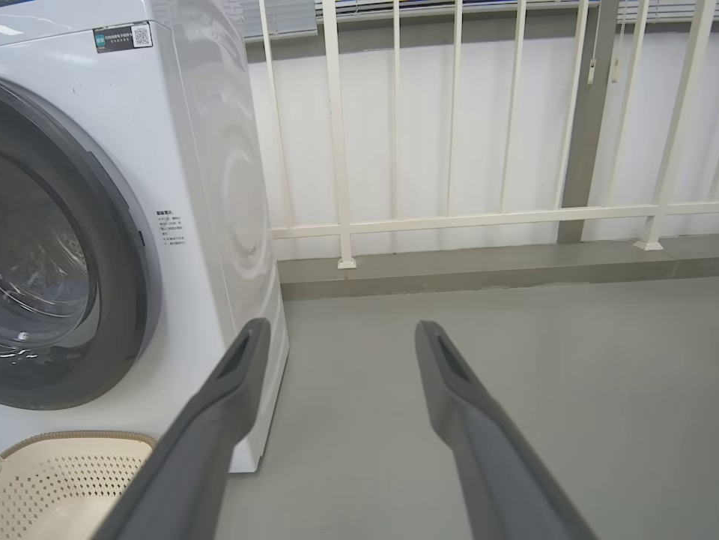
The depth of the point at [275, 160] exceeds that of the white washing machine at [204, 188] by 2.5 ft.
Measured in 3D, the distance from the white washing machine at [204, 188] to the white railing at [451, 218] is 3.3 ft.
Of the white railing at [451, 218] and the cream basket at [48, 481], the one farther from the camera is the white railing.
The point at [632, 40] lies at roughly 3.9 ft from the camera.
